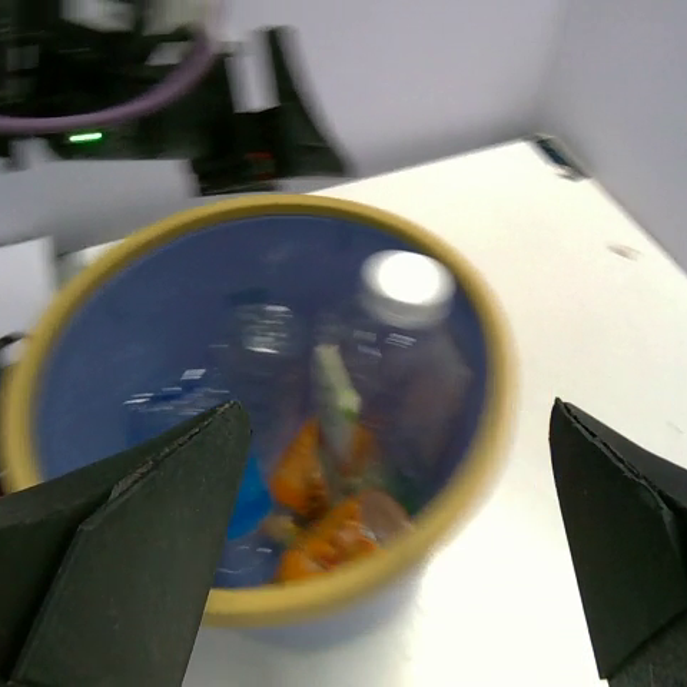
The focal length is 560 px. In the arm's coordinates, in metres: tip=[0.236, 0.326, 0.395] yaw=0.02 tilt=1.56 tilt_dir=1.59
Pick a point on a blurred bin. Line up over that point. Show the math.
Blurred bin: pixel (498, 377)
Where the gripper would land: (388, 552)
Gap right in the picture ~ 0.053 m
Gap up in the picture ~ 0.089 m
Picture right, in the arm's axes = (cos(yaw), sin(yaw)) = (cos(0.02), sin(0.02)) = (1.000, 0.020)
Picture up, in the arm's axes = (-sin(yaw), cos(yaw)) = (-0.020, 1.000)
Move = gap right * picture right + gap up * picture up = 0.053 * (1.000, 0.020) + 0.089 * (-0.020, 1.000) = (0.051, 0.090) m
Target = tip + move = (0.236, 0.326) + (0.051, 0.090) = (0.287, 0.416) m
Length of the move = sqrt(0.051**2 + 0.090**2) = 0.103 m
Lined up already (within 0.02 m)? 0.103 >= 0.02, so no
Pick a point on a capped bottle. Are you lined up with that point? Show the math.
Capped bottle: pixel (405, 286)
Where the gripper would land: (388, 552)
Gap right in the picture ~ 0.004 m
Gap up in the picture ~ 0.128 m
Picture right, in the arm's axes = (cos(yaw), sin(yaw)) = (cos(0.02), sin(0.02)) = (1.000, 0.020)
Picture up, in the arm's axes = (-sin(yaw), cos(yaw)) = (-0.020, 1.000)
Move = gap right * picture right + gap up * picture up = 0.004 * (1.000, 0.020) + 0.128 * (-0.020, 1.000) = (0.001, 0.128) m
Target = tip + move = (0.236, 0.326) + (0.001, 0.128) = (0.237, 0.454) m
Length of the move = sqrt(0.001**2 + 0.128**2) = 0.128 m
Lined up (within 0.02 m)? 0.128 >= 0.02, so no
